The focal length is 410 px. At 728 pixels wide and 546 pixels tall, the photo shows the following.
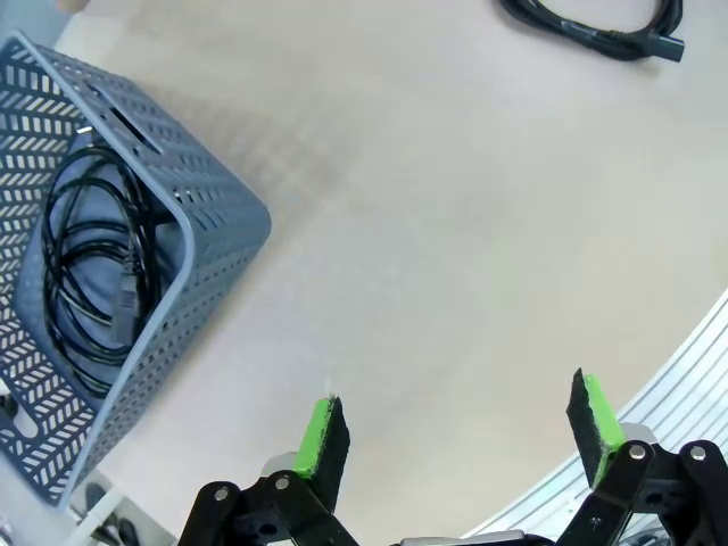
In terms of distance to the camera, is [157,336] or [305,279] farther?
[305,279]

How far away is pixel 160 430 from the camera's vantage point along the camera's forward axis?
342 mm

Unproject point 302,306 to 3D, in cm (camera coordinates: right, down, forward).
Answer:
(-4.6, 2.0, 29.7)

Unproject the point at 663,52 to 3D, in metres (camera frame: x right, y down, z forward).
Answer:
(0.203, -0.155, 0.197)

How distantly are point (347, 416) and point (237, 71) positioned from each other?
276 millimetres

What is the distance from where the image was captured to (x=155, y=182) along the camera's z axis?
0.16m

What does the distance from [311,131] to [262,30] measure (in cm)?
9.0

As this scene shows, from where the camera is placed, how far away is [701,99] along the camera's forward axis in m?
0.22

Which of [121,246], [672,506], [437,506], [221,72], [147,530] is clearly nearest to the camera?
[672,506]

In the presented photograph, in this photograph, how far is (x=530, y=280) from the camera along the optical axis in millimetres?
272

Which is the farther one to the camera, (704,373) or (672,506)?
(704,373)

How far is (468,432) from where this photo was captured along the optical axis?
0.30m

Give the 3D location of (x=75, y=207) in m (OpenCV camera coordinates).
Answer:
(-0.258, -0.064, 0.300)

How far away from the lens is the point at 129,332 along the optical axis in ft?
0.76

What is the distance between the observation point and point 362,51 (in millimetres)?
253

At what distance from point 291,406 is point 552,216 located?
0.24m

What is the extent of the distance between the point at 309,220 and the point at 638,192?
0.782 ft

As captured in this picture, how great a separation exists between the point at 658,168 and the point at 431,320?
0.673ft

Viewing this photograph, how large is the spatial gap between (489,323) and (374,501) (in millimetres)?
188

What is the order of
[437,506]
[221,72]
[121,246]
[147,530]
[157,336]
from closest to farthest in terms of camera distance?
[157,336]
[221,72]
[121,246]
[437,506]
[147,530]

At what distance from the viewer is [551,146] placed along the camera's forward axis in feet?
0.82

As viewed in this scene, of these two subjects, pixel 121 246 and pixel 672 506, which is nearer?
pixel 672 506

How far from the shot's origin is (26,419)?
272mm
